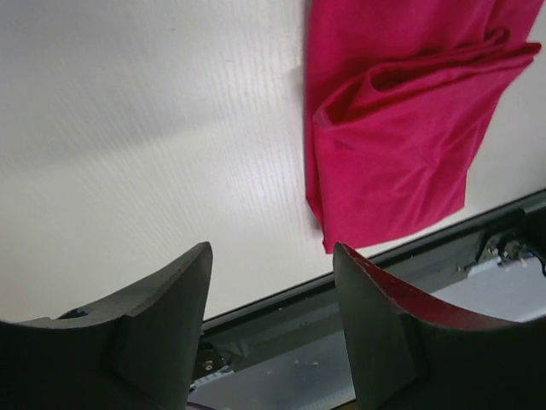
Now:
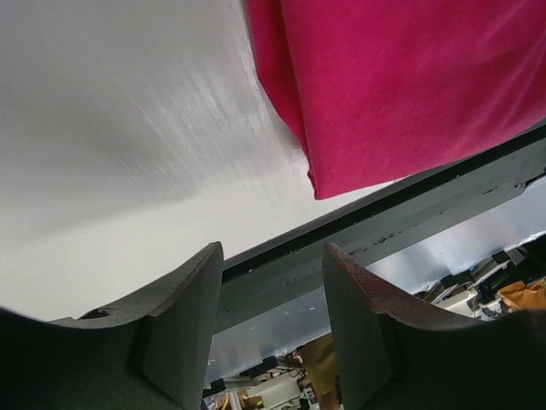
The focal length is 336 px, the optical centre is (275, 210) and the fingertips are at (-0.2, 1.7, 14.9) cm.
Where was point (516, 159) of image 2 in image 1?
[450, 249]
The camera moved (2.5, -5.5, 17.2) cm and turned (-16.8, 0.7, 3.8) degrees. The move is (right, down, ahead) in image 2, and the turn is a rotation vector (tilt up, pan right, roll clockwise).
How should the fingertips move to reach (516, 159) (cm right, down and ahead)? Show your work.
Match in image 1: (450, 249)
Lens distortion: small
Corrected for the turn = (450, 249) rotated by (16.8, -0.7, -3.8) degrees = (446, 138)
Shift in x = 446 − 516 = -70 px
Pixels from centre = 446 − 275 = 171 px
Depth = (focal length × move right − pixels from centre × move ahead) / shift = (336 × 2.5 − 171 × 17.2) / (-70) = (840 − 2941.2) / (-70) = -2101.2 / (-70) = 30.0 cm
Right of the camera ≈ 21.9 cm
Down from the camera ≈ -4.6 cm
Offset = (right, down, depth) − fingertips = (21.9, -4.6, 30.0) − (-0.2, 1.7, 14.9) = (22.1, -6.3, 15.1) cm
Between the fingers? no
